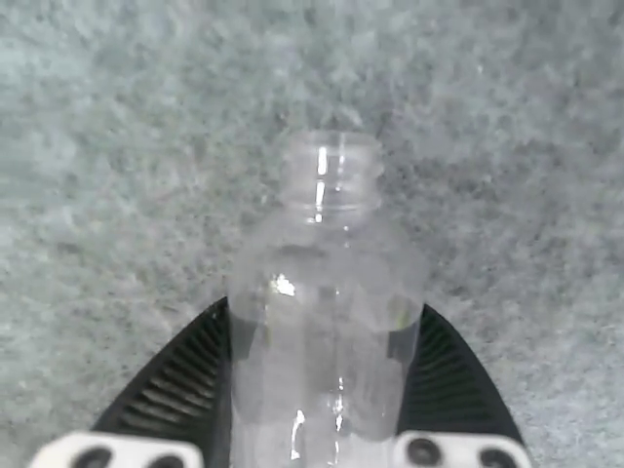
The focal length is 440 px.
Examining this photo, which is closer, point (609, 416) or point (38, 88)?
point (38, 88)

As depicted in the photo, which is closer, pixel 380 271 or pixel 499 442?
pixel 499 442

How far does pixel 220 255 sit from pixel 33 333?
0.200 feet

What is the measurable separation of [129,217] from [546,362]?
12.4cm

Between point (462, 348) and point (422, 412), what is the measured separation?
2.3 cm

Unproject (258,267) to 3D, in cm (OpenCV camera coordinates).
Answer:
(-1.5, 0.8, 10.9)

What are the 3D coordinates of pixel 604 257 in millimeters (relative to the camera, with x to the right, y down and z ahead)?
(76, 6, 118)

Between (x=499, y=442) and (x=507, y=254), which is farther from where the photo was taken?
(x=507, y=254)

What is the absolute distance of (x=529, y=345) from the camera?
128 millimetres

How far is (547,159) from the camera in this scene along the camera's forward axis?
107 mm

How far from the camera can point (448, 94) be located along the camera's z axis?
10.2cm

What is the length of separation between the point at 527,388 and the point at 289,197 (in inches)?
3.73

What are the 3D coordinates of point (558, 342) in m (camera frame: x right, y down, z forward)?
(0.069, 0.031, 0.128)

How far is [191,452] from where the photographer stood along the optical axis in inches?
3.01

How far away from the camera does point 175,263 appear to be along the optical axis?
0.118 meters

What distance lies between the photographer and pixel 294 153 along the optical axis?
104 millimetres

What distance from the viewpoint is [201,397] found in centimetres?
9.1

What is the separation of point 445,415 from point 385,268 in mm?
36

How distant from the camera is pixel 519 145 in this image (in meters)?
0.106

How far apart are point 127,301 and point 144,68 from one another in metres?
0.062

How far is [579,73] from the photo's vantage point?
0.329ft
